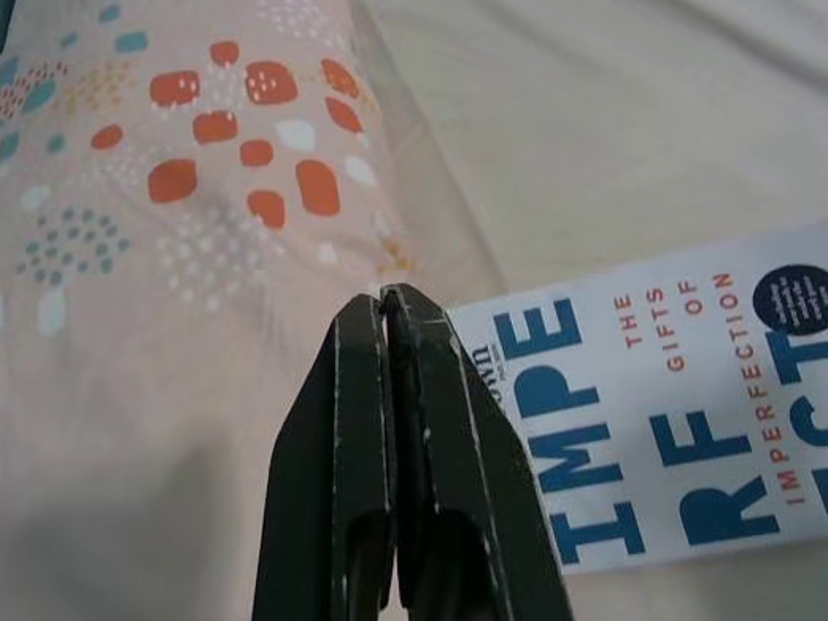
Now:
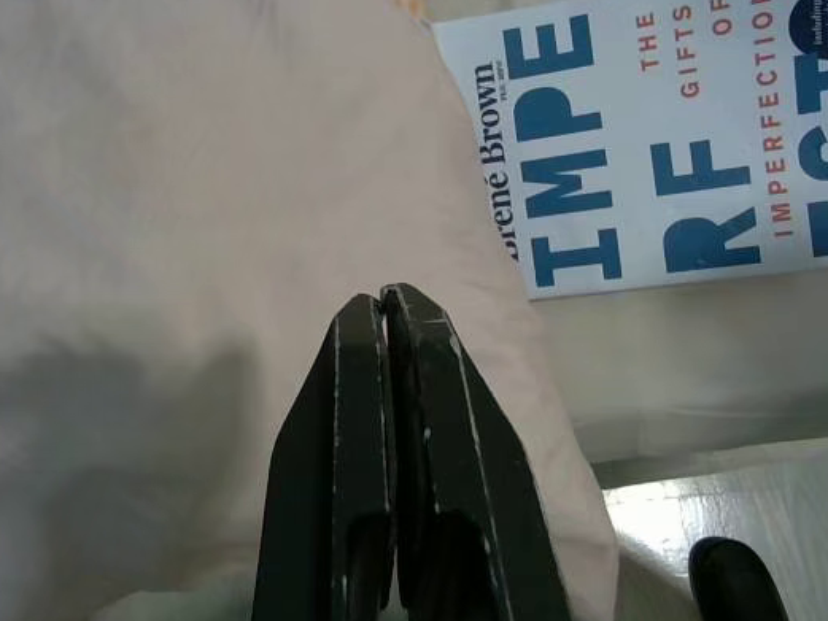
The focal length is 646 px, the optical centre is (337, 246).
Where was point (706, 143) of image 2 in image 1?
[701, 414]
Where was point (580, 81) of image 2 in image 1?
[572, 359]
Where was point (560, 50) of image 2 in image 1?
[548, 331]
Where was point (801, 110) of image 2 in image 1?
[784, 381]
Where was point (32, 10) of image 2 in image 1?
[56, 350]
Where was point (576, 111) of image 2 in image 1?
[572, 387]
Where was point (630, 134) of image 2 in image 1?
[627, 407]
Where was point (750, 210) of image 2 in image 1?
[758, 479]
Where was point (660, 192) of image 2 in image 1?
[666, 463]
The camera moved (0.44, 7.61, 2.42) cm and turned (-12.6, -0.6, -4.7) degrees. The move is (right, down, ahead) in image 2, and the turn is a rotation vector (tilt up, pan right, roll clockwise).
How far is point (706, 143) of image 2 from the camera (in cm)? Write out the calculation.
In image 1: (701, 414)
Lens distortion: small
With the camera's turn undone = (701, 414) rotated by (12.6, 0.6, 4.7) degrees = (688, 297)
Disparity in y = 297 − 143 = 154 px
Pixels from centre = 297 − 246 = 51 px
Depth = (focal length × move down − pixels from centre × move ahead) / disparity = (646 × 7.61 − 51 × 2.42) / 154 = (4916.06 − 123.42) / 154 = 4792.64 / 154 = 31.1 cm
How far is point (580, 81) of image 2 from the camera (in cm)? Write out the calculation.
In image 1: (572, 359)
Lens distortion: small
With the camera's turn undone = (572, 359) rotated by (12.6, 0.6, 4.7) degrees = (571, 235)
Disparity in y = 235 − 81 = 154 px
Pixels from centre = 235 − 246 = -11 px
Depth = (focal length × move down − pixels from centre × move ahead) / disparity = (646 × 7.61 − (-11) × 2.42) / 154 = (4916.06 − (-26.62)) / 154 = 4942.68 / 154 = 32.1 cm
